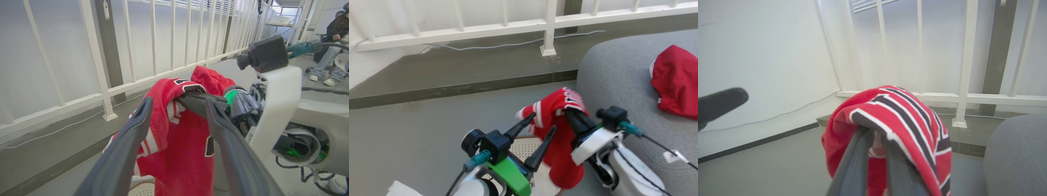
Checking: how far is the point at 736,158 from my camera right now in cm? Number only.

89.4

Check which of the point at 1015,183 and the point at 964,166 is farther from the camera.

point at 964,166

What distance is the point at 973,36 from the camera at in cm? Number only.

55.3

